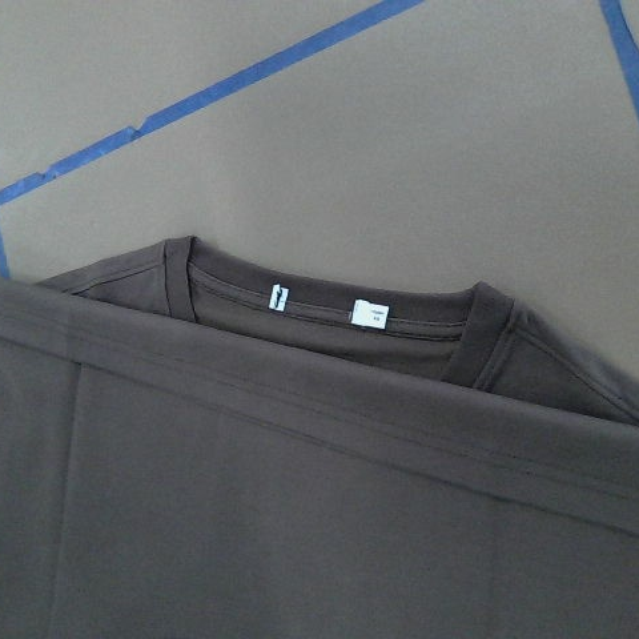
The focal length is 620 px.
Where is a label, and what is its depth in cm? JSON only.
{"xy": [366, 313], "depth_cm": 32.6}
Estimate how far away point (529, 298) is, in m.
0.299
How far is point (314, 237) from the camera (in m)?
0.337
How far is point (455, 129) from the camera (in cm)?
31.0
